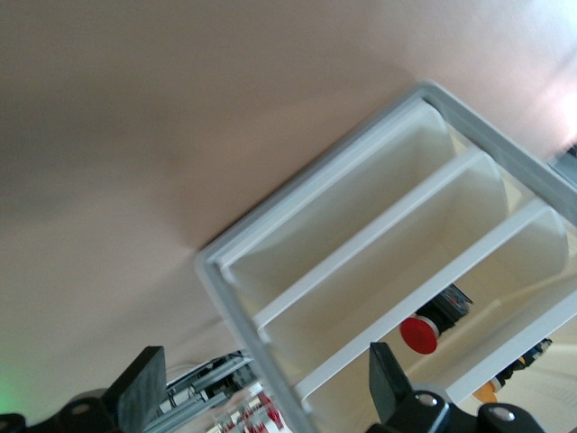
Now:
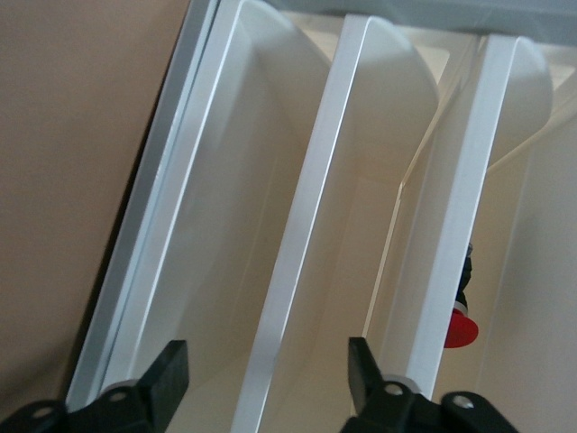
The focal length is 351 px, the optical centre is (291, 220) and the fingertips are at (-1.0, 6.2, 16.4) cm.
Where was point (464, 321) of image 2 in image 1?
[430, 336]
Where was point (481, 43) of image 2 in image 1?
[532, 198]
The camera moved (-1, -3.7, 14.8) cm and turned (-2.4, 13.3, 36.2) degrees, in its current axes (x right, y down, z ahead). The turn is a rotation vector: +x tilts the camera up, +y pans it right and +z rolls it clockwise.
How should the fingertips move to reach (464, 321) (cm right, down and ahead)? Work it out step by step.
In image 1: (430, 336)
Lens distortion: small
Corrected for the turn = (430, 336) rotated by (2.4, -13.3, -36.2) degrees = (379, 241)
Disparity in x = 379 - 464 = -85 px
Pixels from centre = 379 - 291 = 88 px
Depth = (focal length * move right - pixels from centre * move ahead) / disparity = (351 * (-1) - 88 * 14.8) / (-85) = (-351 - 1302.4) / (-85) = -1653.4 / (-85) = 19.5 cm
Right of the camera ~ 9.8 cm
Down from the camera ~ 5.7 cm
Offset = (right, down, depth) - fingertips = (9.8, 5.7, 19.5) - (-1.0, 6.2, 16.4) = (10.8, -0.5, 3.1) cm
Would the fingertips close on that exact spot? no
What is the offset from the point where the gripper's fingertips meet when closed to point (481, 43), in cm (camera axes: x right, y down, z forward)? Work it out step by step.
In image 1: (532, 198)
Lens distortion: small
Corrected for the turn = (532, 198) rotated by (2.4, -13.3, -36.2) degrees = (378, 85)
Disparity in x = 378 - 481 = -103 px
Pixels from centre = 378 - 291 = 87 px
Depth = (focal length * move right - pixels from centre * move ahead) / disparity = (351 * (-1) - 87 * 14.8) / (-103) = (-351 - 1287.6) / (-103) = -1638.6 / (-103) = 15.9 cm
Right of the camera ~ 8.8 cm
Down from the camera ~ -8.1 cm
Offset = (right, down, depth) - fingertips = (8.8, -8.1, 15.9) - (-1.0, 6.2, 16.4) = (9.8, -14.3, -0.5) cm
Would the fingertips close on that exact spot? no
